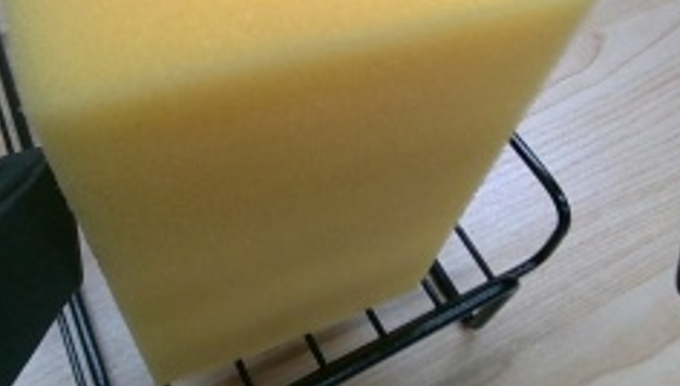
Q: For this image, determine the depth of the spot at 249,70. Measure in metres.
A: 0.066 m
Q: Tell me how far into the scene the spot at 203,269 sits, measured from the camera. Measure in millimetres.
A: 104 mm
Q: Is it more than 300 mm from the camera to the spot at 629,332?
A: no
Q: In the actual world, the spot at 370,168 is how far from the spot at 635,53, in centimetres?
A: 21.7 cm
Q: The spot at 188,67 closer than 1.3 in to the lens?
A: no
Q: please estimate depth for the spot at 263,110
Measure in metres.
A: 0.072 m
